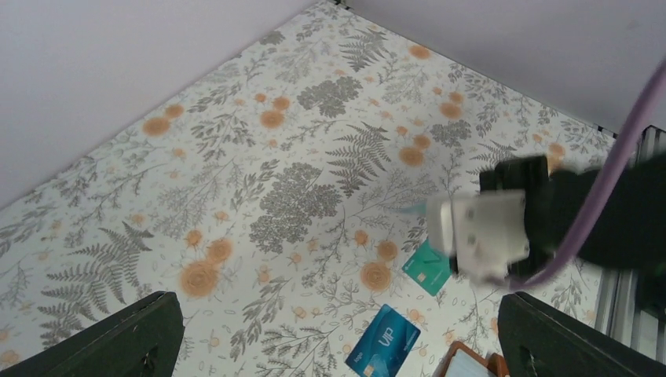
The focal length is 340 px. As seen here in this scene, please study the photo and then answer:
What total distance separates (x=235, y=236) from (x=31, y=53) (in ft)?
1.00

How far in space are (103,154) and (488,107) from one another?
65.7cm

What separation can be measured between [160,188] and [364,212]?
28.9 centimetres

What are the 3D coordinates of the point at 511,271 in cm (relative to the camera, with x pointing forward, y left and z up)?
(27.1, -14.2, -6.7)

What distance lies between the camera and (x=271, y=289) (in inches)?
16.34

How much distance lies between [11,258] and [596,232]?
1.870 feet

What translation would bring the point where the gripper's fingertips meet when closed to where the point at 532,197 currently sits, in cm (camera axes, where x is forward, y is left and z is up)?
(16.7, -15.2, 2.7)

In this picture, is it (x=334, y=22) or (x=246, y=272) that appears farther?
(x=334, y=22)

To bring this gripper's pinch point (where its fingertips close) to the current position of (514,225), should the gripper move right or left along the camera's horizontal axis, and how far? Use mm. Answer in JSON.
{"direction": "right", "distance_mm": 133}

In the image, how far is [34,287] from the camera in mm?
386

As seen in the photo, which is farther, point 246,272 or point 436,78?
point 436,78

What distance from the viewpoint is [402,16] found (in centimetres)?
78.5

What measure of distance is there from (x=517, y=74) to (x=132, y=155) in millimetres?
759

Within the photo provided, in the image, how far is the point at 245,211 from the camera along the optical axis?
468 millimetres

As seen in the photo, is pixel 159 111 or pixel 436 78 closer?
pixel 159 111

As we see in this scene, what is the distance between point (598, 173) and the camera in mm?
174

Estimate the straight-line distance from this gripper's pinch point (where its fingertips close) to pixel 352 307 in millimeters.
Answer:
338

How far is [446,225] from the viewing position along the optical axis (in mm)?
249

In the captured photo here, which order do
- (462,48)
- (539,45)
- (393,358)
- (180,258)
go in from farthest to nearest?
1. (462,48)
2. (539,45)
3. (180,258)
4. (393,358)

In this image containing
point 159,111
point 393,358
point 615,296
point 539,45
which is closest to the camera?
point 393,358

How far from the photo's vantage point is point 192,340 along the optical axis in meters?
0.38

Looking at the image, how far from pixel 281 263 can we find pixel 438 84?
0.47 meters

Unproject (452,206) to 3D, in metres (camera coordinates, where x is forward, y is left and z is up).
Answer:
(0.247, -0.086, -0.014)

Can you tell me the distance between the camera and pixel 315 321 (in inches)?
15.76

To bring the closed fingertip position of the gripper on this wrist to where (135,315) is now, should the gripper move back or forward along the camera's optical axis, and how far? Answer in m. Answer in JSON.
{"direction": "back", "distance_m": 0.020}

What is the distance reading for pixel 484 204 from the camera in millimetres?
249

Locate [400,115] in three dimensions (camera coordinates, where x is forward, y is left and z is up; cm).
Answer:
(60.7, -11.9, 12.9)
